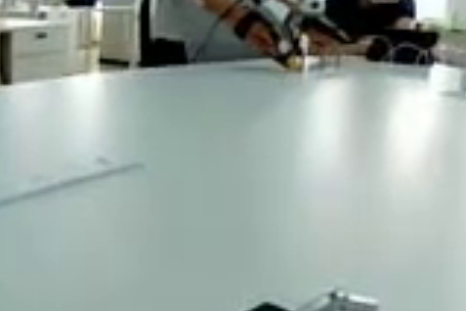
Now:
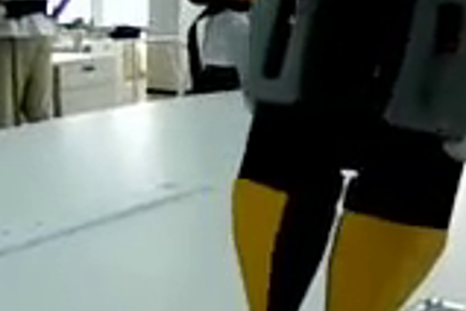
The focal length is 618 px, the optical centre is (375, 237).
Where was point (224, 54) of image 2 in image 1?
[174, 28]
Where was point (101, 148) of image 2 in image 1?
[39, 118]
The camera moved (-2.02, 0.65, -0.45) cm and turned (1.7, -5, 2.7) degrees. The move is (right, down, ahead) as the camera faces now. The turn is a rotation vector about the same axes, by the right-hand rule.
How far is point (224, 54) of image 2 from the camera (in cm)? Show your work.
In image 1: (174, 28)
Lens distortion: too large to triangulate
Depth ≈ 158.9 cm
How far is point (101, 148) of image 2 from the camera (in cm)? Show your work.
In image 1: (39, 118)
Lens distortion: too large to triangulate
Depth ≈ 83.6 cm
